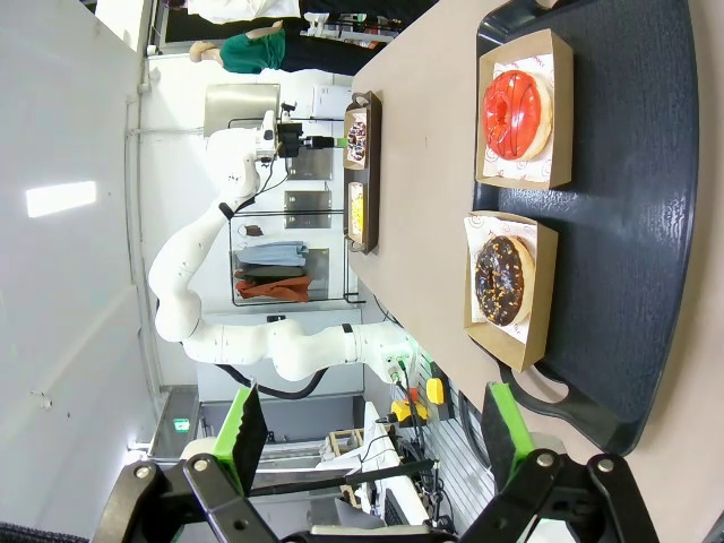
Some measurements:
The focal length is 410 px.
Q1. Report the depth value at the spot at (669,488). Give it in feet. Just the number.
A1. 0.7

Q2. depth of the boxed red donut
Give it in feet. Just the number. Write "None" for anything that's not in the picture.
A2. 1.1

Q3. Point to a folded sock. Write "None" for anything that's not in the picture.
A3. None

Q4. Estimate depth: the spot at (391,255). Give it in feet. Just the number.
A4. 2.8

